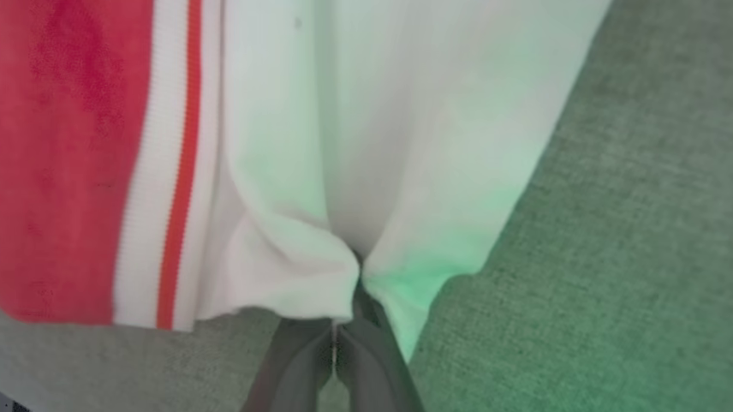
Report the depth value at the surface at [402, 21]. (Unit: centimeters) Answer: around 6.7 cm
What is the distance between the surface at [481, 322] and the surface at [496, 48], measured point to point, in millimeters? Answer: around 50 mm
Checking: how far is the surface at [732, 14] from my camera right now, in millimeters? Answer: around 65 mm
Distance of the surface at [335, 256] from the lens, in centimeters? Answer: around 7.6 cm
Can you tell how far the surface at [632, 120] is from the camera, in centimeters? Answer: around 7.2 cm
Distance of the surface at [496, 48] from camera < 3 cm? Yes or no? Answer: no
